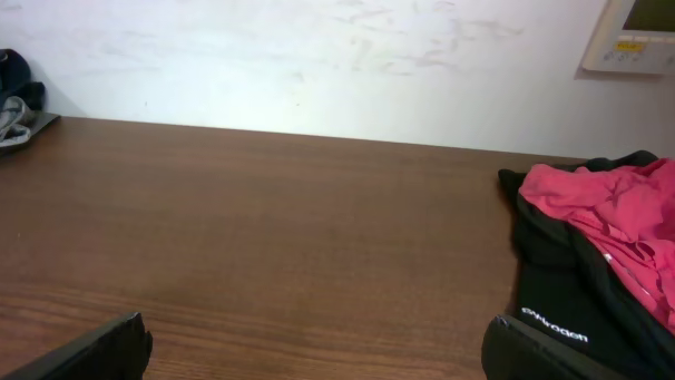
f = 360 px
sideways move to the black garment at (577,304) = right 23.3 centimeters
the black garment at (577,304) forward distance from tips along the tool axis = 18.2 centimeters
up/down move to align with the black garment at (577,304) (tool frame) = down 14.7 centimeters
